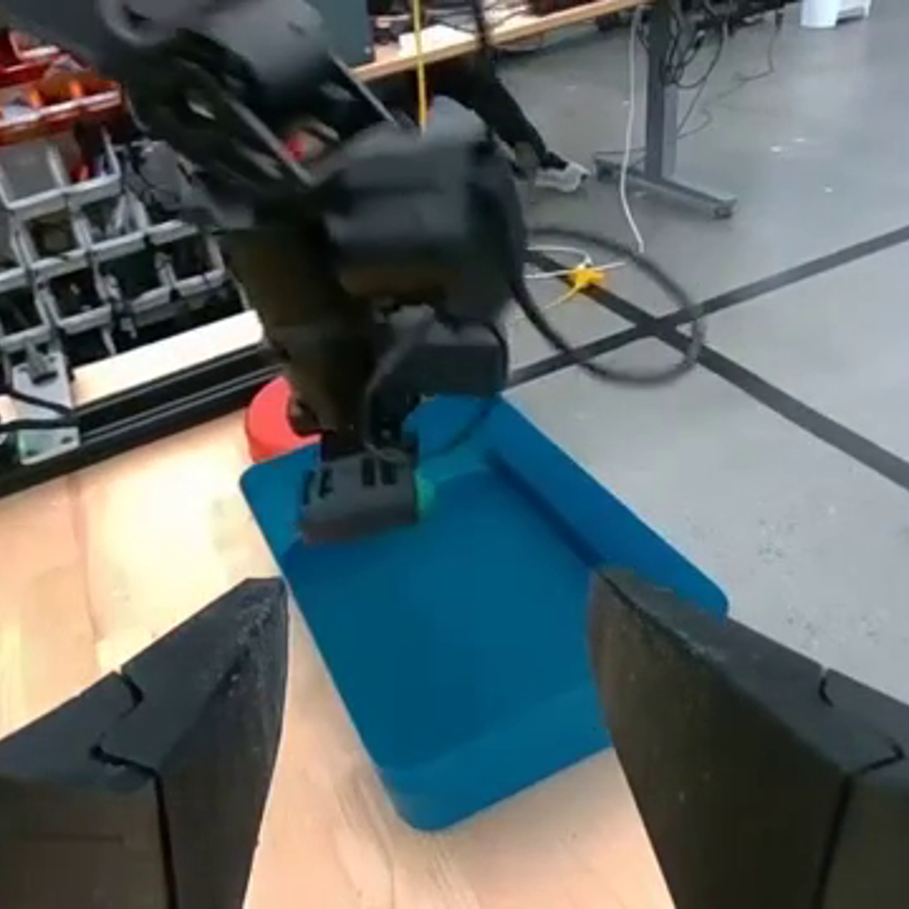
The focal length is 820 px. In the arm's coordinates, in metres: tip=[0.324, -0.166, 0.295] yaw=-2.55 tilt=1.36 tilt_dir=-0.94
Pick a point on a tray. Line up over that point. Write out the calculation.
Tray: pixel (518, 660)
Spot straight below the gripper: below the image
Error right in the image ≈ 0.031 m
Error up in the image ≈ 0.244 m
Image right, in the arm's axes = (cos(yaw), sin(yaw)) = (cos(-2.55), sin(-2.55)) = (-0.830, -0.558)
Image up, in the arm's axes = (-sin(yaw), cos(yaw)) = (0.558, -0.830)
Move = error right * image right + error up * image up = 0.031 * (-0.830, -0.558) + 0.244 * (0.558, -0.830) = (0.110, -0.220) m
Target = tip + move = (0.324, -0.166) + (0.110, -0.220) = (0.434, -0.386) m
Length of the move = sqrt(0.110^2 + (-0.220)^2) = 0.246 m
Lined up to begin with (within 0.02 m)? 0.246 >= 0.02, so no
